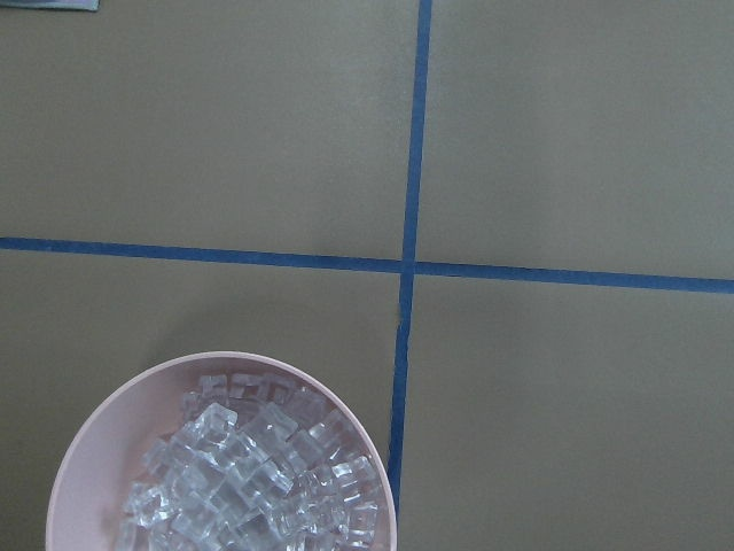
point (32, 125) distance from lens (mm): 448
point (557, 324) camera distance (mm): 400
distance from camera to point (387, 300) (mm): 410
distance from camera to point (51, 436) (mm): 411
